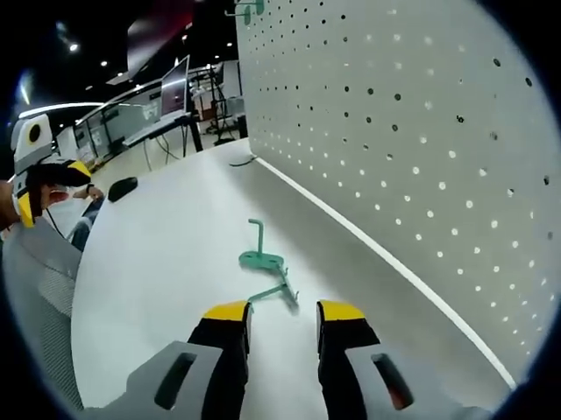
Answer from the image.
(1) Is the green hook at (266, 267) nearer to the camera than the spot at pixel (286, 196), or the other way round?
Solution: It looks like the green hook at (266, 267) is nearer.
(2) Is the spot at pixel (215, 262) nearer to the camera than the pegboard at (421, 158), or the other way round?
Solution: It looks like the pegboard at (421, 158) is nearer.
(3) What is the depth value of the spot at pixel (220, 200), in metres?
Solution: Close to 0.273 metres.
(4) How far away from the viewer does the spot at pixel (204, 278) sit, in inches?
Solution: Estimated at 6.6 inches.
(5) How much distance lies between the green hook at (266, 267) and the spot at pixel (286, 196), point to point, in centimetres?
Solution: Estimated: 12.7 centimetres.
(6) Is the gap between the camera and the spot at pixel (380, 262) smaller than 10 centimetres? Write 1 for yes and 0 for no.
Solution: 0
